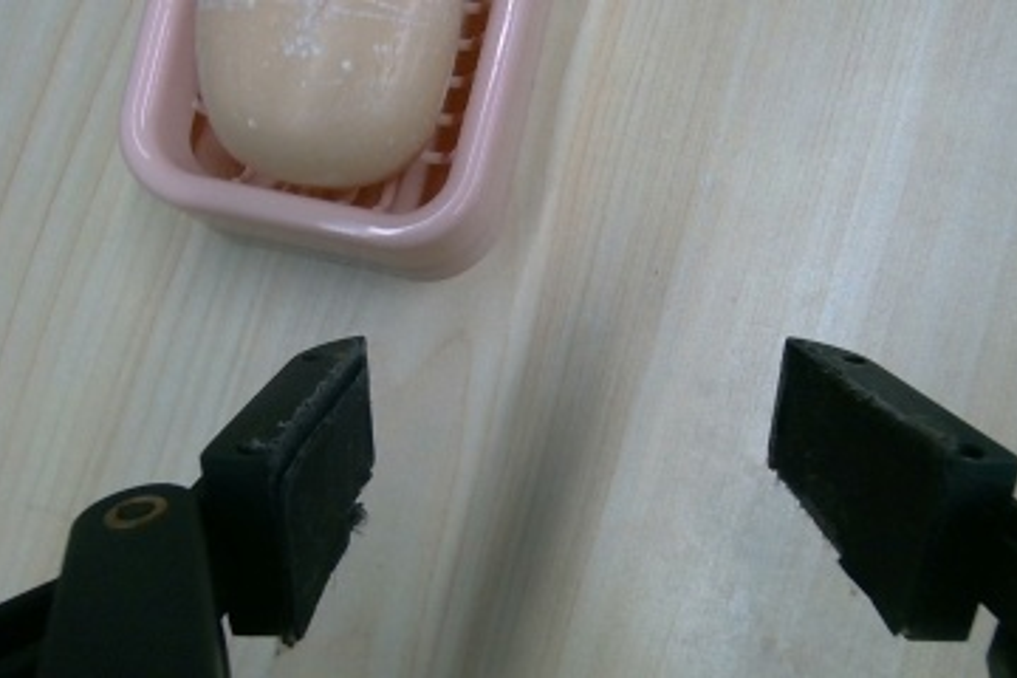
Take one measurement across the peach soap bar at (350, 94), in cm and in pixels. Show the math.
Physical size ≈ 5.1 cm
Edge pixels: (201, 94), (444, 94)
Size in the image = 444 − 201 = 243 px
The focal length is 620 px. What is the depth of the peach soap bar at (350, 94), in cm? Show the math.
Depth = focal length × physical size / size in the image = 620 × 5.1 / 243 = 13.0 cm
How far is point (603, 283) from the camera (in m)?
0.162
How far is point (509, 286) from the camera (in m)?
0.163
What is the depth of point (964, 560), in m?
0.068
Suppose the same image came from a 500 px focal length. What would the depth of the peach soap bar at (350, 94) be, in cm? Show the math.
Depth = focal length × physical size / size in the image = 500 × 5.1 / 243 = 10.5 cm
